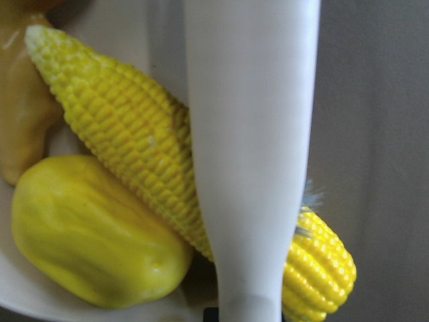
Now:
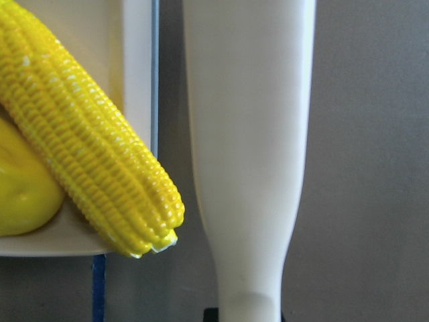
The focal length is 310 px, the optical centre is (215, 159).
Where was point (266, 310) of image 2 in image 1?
moved
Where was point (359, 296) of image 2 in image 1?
out of view
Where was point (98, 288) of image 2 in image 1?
out of view
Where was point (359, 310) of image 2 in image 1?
out of view
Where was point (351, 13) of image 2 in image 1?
out of view
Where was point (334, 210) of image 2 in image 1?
out of view
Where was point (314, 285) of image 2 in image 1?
out of view
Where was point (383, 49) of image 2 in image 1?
out of view
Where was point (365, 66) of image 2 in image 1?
out of view
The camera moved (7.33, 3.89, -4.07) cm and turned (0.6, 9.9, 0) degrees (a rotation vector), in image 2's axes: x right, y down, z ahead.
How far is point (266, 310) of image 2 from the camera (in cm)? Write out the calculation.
Match in image 1: it moved, so can't triangulate
Depth ≈ 12.0 cm
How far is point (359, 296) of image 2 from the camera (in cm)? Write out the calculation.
Match in image 1: out of view, so can't triangulate
Depth ≈ 27.8 cm
